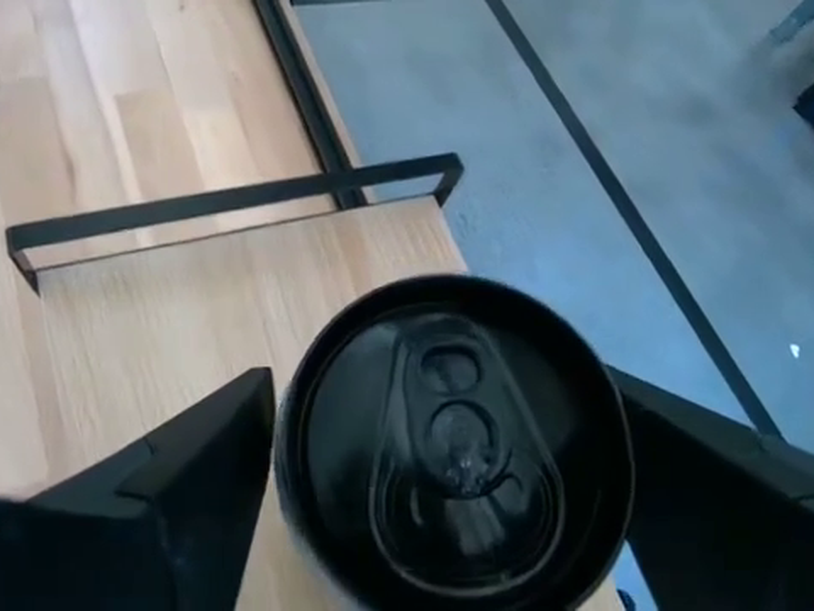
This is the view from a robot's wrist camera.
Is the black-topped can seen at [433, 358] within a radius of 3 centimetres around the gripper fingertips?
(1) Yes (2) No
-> 1
